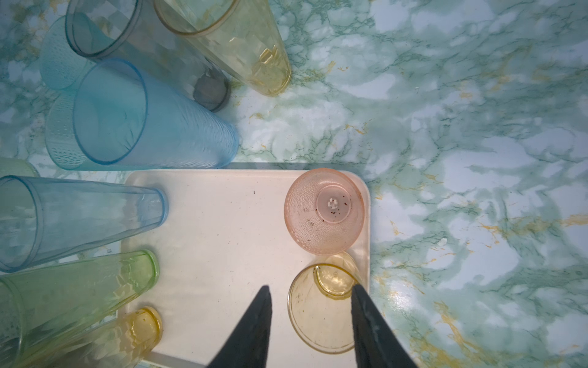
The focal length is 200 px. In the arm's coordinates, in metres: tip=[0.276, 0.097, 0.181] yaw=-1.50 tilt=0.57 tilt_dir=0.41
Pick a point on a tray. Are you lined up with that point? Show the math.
Tray: at (223, 246)
Where the gripper would land: (330, 245)
Error right in the image ≈ -0.161 m
Error up in the image ≈ -0.027 m
Image right, in the arm's axes = (cos(yaw), sin(yaw)) = (cos(-1.50), sin(-1.50)) = (0.071, -0.997)
Image up, in the arm's axes = (-sin(yaw), cos(yaw)) = (0.997, 0.071)
Move = error right × image right + error up × image up = -0.161 × (0.071, -0.997) + (-0.027) × (0.997, 0.071) = (-0.038, 0.159) m
Goal = tip + move = (0.276, 0.097) + (-0.038, 0.159) = (0.238, 0.256) m
Distance to move = √((-0.038)² + 0.159²) = 0.163 m
Lined up (within 0.02 m)? 0.163 ≥ 0.02, so no
